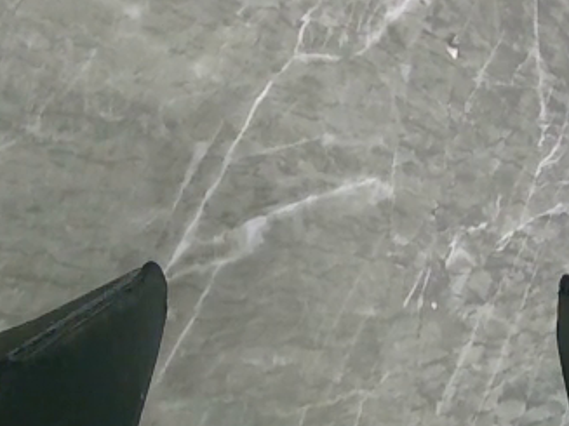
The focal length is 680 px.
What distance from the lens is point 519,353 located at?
41.2 centimetres

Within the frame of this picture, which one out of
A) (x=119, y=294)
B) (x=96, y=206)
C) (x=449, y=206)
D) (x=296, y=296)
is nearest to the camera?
(x=119, y=294)

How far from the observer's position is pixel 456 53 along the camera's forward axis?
0.42 meters

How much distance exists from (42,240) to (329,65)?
16.9 cm

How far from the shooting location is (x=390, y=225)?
368 millimetres

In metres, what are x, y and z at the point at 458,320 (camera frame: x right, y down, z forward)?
(0.101, 0.063, 0.387)

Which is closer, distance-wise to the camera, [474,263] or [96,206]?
[96,206]

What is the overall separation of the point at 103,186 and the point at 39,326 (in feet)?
0.58

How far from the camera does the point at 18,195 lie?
270mm

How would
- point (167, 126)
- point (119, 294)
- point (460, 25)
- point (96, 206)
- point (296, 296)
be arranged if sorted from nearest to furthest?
point (119, 294), point (96, 206), point (167, 126), point (296, 296), point (460, 25)

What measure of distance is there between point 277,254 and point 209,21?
113 mm

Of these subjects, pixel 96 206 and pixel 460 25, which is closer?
pixel 96 206

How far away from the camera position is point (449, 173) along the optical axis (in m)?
0.40

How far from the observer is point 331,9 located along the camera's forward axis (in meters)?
0.36

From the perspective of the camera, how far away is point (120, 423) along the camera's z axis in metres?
0.13

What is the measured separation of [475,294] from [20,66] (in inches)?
10.55

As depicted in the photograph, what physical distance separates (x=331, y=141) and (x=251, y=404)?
13.6cm

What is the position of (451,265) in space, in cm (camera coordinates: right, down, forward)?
(9.8, 3.1, 38.9)

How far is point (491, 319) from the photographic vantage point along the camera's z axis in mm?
403

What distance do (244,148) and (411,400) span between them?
0.526 ft

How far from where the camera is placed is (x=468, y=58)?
0.42 metres

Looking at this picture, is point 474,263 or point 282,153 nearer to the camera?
point 282,153

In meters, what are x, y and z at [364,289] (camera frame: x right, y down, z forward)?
(0.042, 0.040, 0.353)
